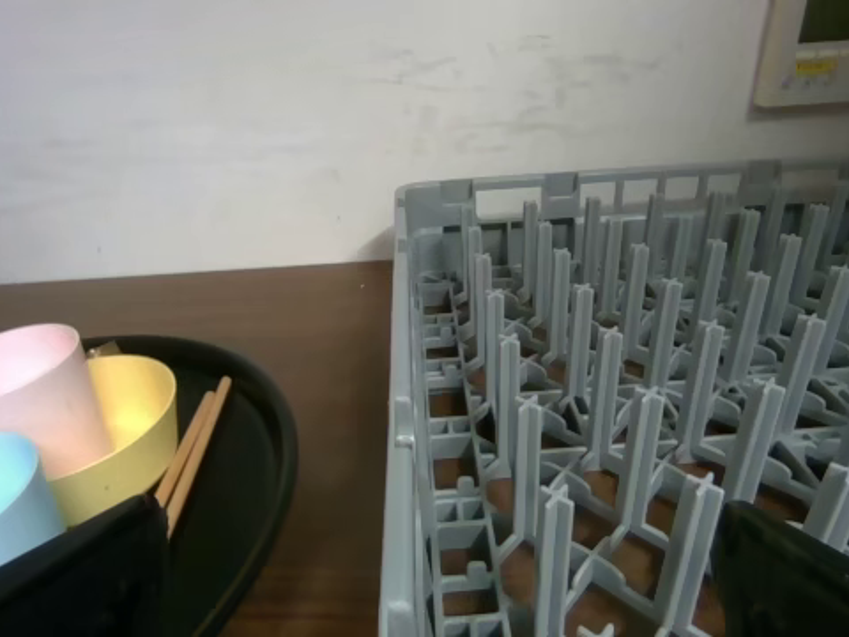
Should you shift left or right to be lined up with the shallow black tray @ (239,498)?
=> left
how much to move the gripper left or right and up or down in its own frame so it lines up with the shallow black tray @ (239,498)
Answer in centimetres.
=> 11.4 centimetres left, 15.9 centimetres down
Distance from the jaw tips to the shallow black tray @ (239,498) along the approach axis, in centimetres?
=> 18.2 centimetres
